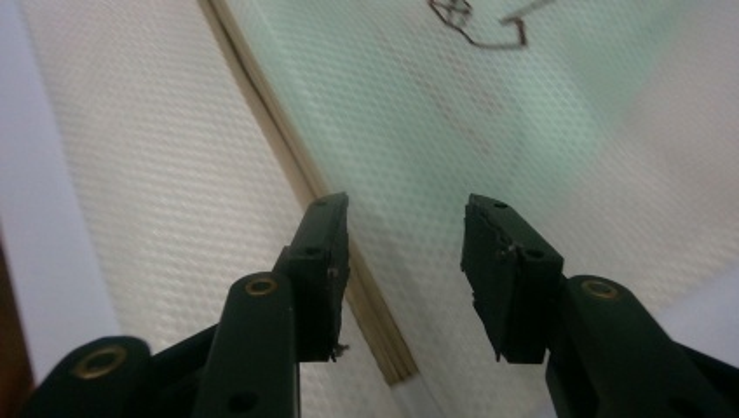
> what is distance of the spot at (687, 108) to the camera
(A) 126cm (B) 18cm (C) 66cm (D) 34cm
(B)
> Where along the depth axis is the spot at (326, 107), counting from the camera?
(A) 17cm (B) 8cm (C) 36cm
(A)
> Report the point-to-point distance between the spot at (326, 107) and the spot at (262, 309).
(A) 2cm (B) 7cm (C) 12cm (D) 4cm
(C)
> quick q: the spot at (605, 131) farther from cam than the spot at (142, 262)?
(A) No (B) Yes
(B)
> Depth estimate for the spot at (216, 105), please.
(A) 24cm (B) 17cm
(B)
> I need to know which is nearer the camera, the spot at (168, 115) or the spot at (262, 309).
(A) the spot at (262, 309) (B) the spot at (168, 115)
(A)
